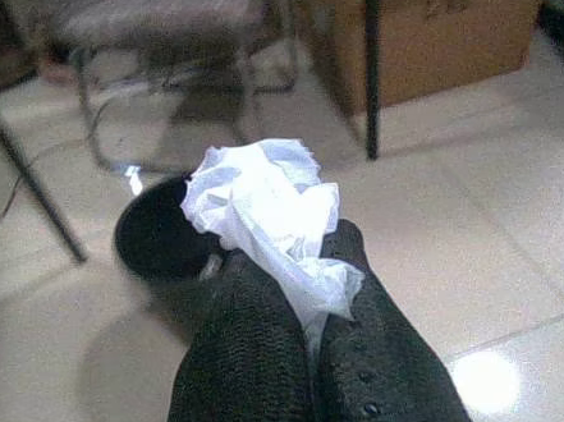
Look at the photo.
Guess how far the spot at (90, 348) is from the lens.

That's 94.4 centimetres.

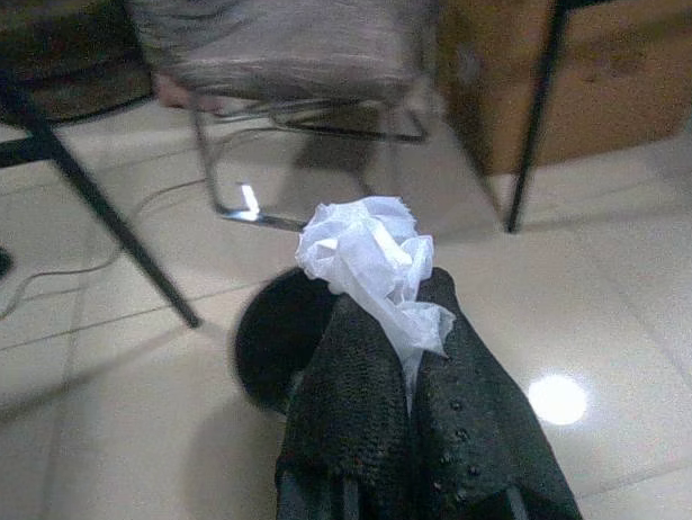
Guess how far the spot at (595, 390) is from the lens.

That's 75.6 centimetres.

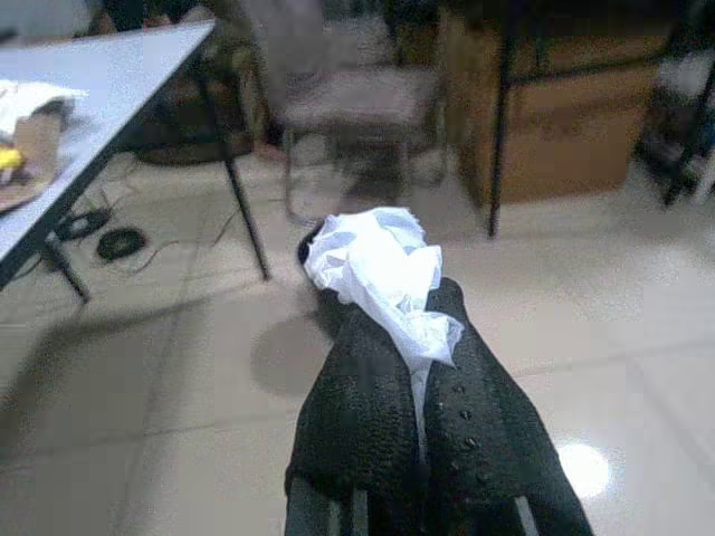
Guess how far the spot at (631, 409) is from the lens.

That's 91.1 centimetres.

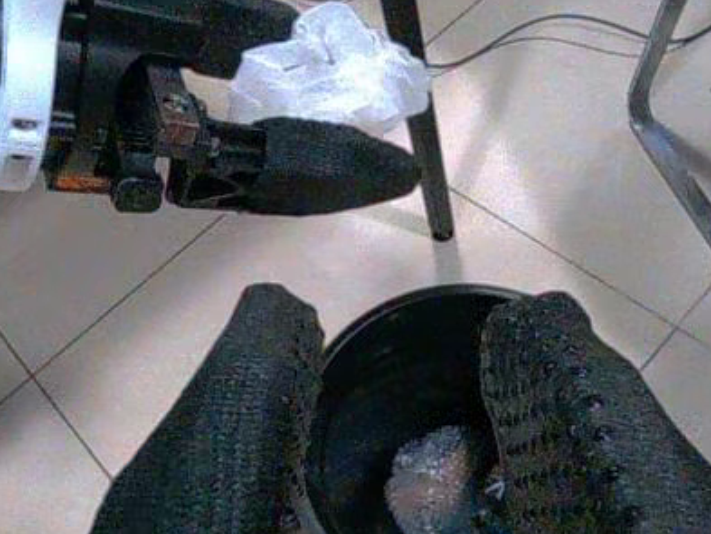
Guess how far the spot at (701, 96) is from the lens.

That's 94.0 centimetres.

